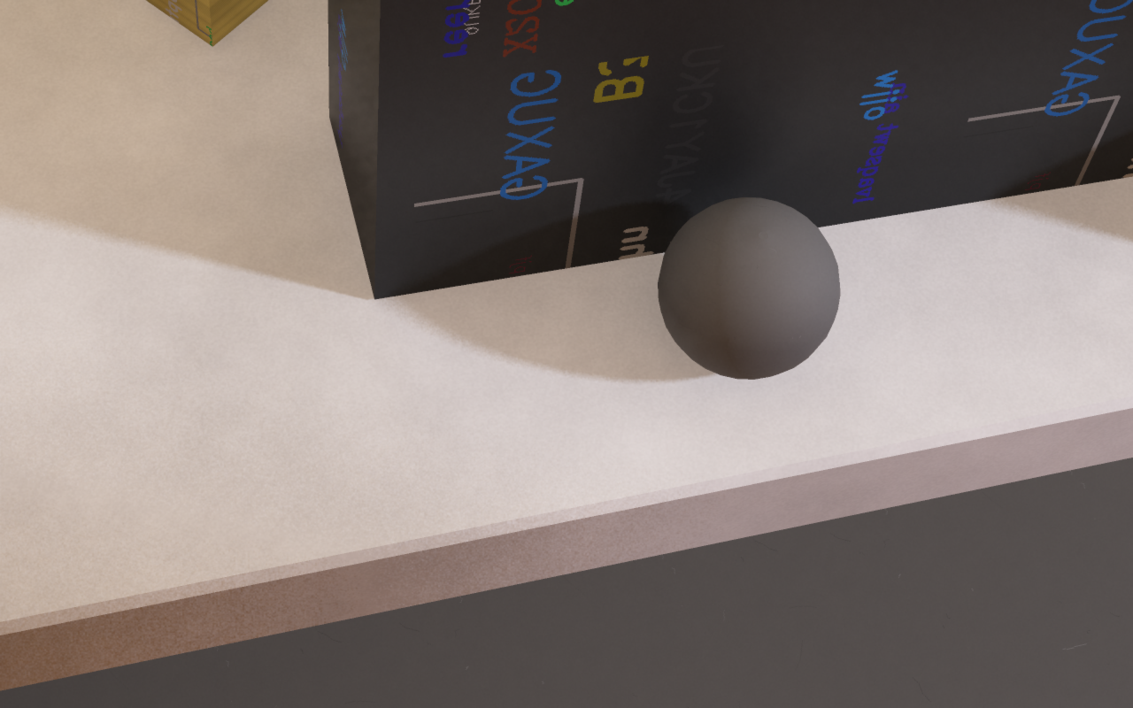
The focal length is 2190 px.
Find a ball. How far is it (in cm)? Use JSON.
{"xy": [749, 288], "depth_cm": 45.9}
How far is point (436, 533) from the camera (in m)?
0.463
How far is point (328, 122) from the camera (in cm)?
51.9
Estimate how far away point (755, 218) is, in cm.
46.5
